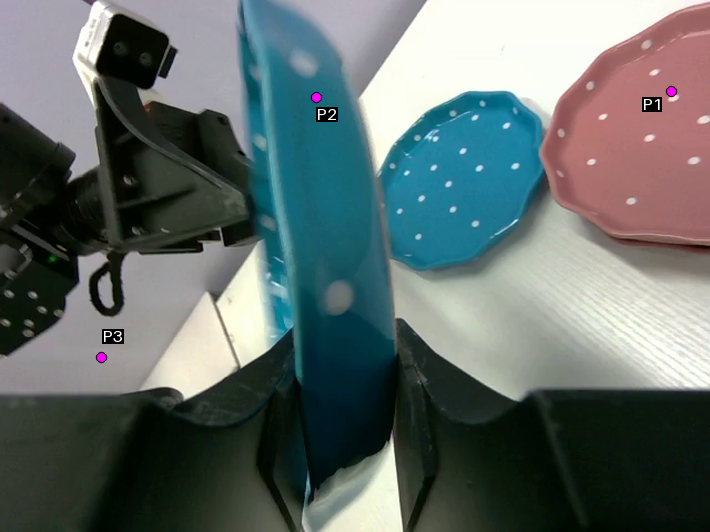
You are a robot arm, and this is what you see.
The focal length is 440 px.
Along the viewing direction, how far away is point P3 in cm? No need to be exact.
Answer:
It's about 72 cm away.
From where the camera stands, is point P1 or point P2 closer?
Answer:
Closer: point P2
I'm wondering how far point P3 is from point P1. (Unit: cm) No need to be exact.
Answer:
roughly 81 cm
